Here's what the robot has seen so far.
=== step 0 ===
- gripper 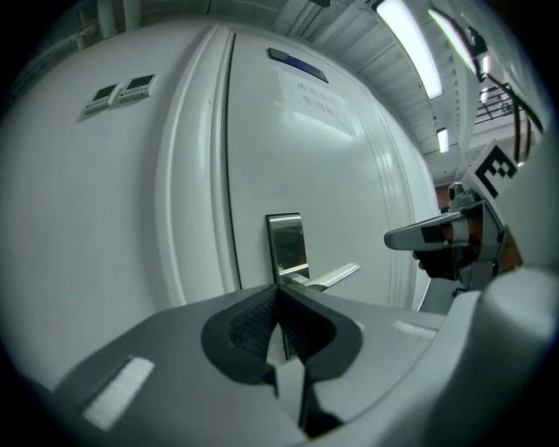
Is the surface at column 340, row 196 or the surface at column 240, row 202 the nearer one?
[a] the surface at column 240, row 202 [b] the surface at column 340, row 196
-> [a] the surface at column 240, row 202
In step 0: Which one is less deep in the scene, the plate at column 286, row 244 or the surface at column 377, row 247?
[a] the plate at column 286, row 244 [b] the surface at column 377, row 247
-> [a] the plate at column 286, row 244
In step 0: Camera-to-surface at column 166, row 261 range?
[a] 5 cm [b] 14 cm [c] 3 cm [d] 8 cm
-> [b] 14 cm
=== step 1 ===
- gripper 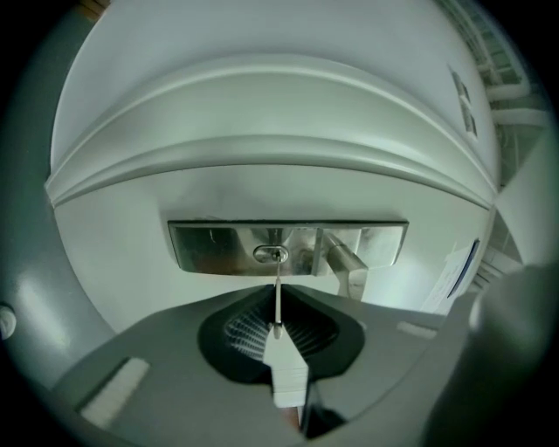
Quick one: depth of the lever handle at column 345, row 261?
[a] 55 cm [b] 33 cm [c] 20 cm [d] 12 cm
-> [d] 12 cm
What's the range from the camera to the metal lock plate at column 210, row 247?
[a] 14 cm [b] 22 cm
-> [a] 14 cm
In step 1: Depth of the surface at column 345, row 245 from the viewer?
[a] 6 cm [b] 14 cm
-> [b] 14 cm
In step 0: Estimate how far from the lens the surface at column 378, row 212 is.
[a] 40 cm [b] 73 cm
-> [a] 40 cm
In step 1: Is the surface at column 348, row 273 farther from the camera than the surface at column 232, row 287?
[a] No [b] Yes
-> [a] No
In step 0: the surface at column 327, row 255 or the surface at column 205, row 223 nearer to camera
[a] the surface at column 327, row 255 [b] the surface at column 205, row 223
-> [b] the surface at column 205, row 223
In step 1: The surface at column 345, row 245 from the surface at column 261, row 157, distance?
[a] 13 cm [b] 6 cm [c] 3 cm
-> [a] 13 cm
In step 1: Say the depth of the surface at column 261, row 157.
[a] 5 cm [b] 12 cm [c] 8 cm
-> [b] 12 cm
